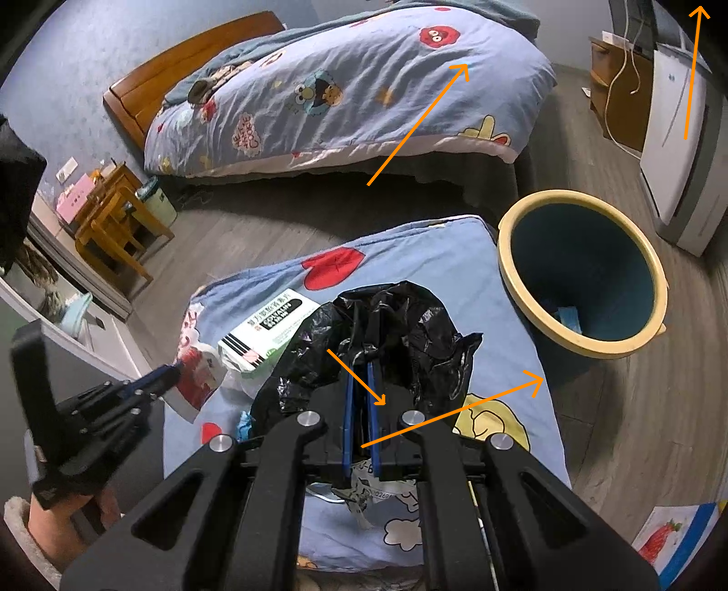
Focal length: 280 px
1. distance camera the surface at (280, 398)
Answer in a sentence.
The surface at (280, 398) sits about 13 cm away.
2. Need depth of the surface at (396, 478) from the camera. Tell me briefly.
Estimated at 7 cm.
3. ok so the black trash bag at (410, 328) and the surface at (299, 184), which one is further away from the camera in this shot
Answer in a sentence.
The surface at (299, 184) is the farther one.
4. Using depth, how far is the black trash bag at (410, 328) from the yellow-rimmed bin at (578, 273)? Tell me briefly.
About 47 cm.
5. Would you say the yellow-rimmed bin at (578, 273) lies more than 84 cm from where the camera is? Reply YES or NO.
NO
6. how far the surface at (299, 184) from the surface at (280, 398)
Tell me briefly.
roughly 104 cm
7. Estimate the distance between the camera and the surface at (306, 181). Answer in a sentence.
It's roughly 102 cm from the lens.
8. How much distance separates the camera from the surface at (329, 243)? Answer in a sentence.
The depth is 79 cm.
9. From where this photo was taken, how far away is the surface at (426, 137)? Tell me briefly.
Roughly 40 cm.
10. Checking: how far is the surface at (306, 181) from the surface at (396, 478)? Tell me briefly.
Around 110 cm.
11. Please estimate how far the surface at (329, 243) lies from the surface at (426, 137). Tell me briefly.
~45 cm
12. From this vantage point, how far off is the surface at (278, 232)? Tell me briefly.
Close to 89 cm.
